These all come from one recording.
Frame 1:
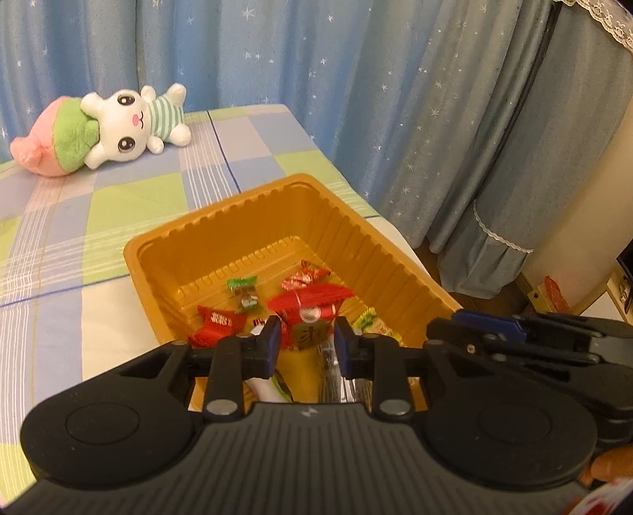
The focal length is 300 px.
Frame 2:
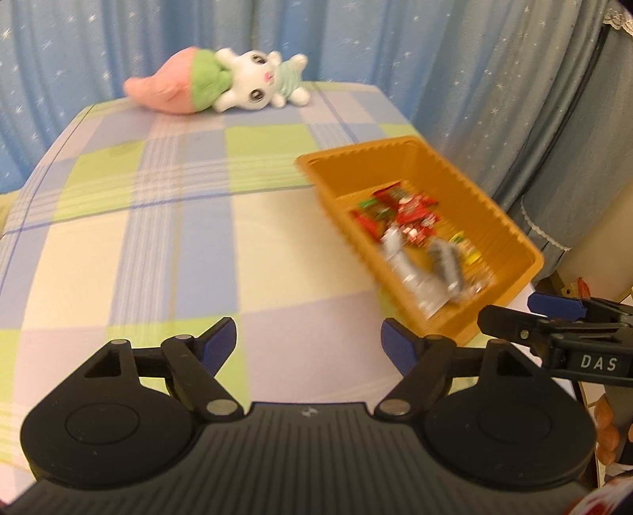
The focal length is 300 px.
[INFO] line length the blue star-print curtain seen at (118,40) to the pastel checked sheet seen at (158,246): 0.627m
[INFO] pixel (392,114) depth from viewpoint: 0.584m
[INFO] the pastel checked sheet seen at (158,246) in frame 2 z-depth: 0.321m
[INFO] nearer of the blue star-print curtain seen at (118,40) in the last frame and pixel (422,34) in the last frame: the blue star-print curtain seen at (118,40) in the last frame
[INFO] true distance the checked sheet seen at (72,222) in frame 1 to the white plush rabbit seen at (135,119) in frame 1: 0.185m
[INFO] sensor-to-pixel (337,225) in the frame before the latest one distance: 0.300m
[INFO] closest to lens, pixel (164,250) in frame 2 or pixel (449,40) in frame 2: pixel (164,250) in frame 2
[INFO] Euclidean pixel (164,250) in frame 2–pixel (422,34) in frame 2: 0.894m
